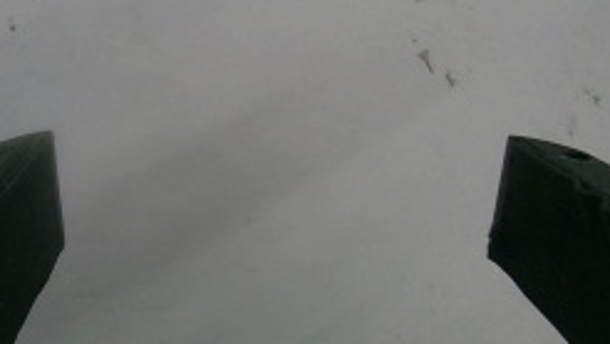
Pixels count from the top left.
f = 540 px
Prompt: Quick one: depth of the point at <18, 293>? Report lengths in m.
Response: ~0.079 m.

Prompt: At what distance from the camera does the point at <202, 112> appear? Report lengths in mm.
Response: ~154 mm.

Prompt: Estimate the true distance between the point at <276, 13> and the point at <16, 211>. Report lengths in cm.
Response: ~10.4 cm.

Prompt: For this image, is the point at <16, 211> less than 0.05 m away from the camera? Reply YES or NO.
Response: NO.

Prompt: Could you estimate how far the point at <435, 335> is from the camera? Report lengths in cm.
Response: ~18.1 cm.

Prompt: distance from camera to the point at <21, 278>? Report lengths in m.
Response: ~0.079 m.

